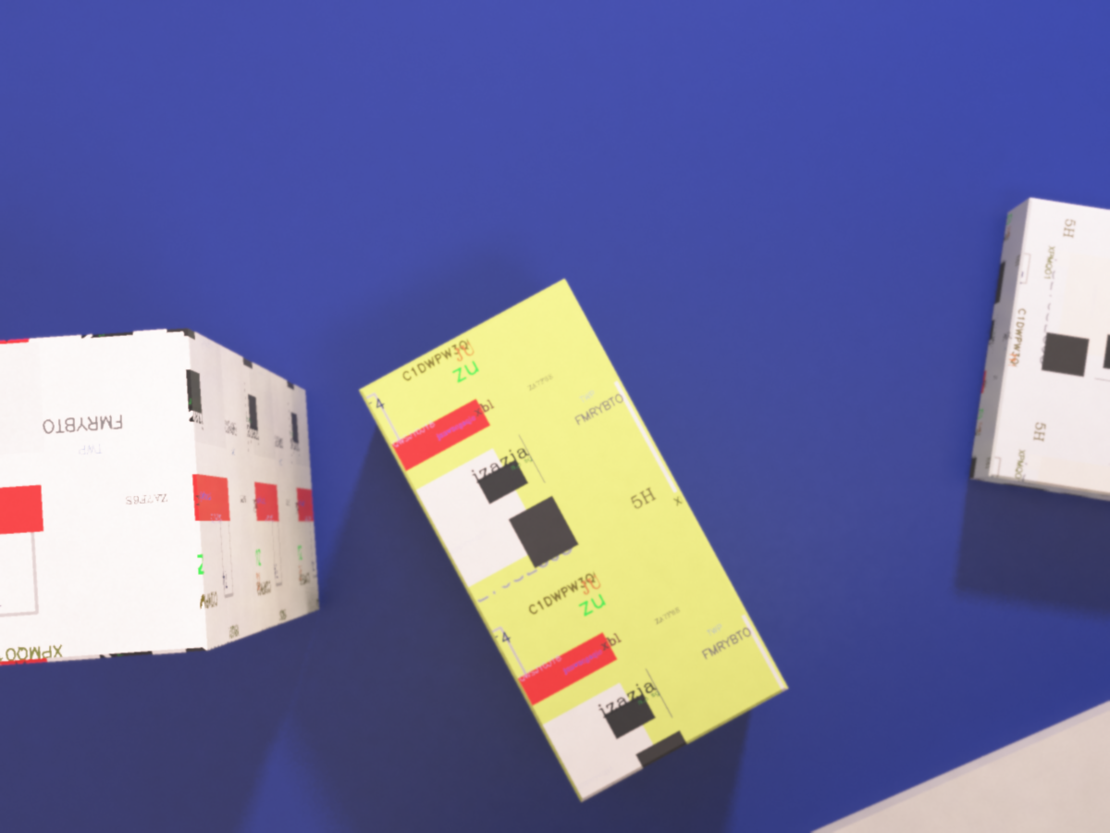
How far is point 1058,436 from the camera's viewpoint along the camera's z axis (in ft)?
1.96

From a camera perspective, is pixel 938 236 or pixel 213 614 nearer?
pixel 213 614

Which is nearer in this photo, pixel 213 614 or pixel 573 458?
pixel 213 614

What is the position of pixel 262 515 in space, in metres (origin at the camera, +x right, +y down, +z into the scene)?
(-0.073, 0.025, 0.516)

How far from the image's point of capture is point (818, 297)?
0.63m

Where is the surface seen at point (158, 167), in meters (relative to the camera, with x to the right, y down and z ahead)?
(-0.121, -0.076, 0.632)

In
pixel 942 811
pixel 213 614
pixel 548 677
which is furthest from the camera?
pixel 942 811

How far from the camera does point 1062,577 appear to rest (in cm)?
62.5

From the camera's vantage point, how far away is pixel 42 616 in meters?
0.42

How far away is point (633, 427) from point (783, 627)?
10.7 cm

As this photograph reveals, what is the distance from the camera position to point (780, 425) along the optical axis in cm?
62.8

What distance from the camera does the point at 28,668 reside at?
2.047 ft

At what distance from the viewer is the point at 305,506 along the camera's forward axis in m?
0.61

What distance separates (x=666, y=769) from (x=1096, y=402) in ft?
0.55

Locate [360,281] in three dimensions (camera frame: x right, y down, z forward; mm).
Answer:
(-59, -41, 630)

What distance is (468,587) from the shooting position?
1.798 feet

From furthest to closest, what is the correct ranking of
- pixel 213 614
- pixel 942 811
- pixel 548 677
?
pixel 942 811 → pixel 548 677 → pixel 213 614

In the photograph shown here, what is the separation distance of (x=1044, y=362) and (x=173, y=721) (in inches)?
10.98

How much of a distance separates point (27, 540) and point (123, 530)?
2.0cm

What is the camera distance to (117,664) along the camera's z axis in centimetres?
62.4

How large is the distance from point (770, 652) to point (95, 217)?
244mm

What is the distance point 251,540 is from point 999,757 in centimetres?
24.5
